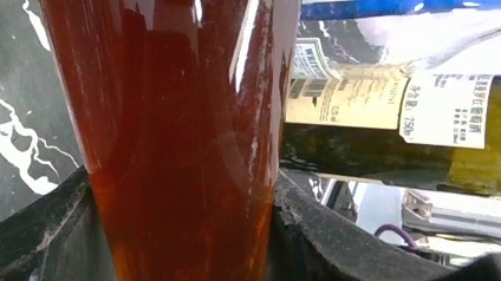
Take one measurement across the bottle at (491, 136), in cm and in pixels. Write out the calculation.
True span ≈ 6.9 cm
Opposite edges: (488, 194), (496, 75)
Apparent span = √((496 - 488)² + (194 - 75)²) = 119 px
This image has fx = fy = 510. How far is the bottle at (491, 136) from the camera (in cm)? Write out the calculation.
Depth = focal length · true span / apparent span = 510 · 6.9 / 119 = 29.6 cm
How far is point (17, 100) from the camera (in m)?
0.247
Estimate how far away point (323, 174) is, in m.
0.359
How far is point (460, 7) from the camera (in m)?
0.325
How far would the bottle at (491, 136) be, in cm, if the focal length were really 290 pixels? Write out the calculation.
Depth = focal length · true span / apparent span = 290 · 6.9 / 119 = 16.8 cm
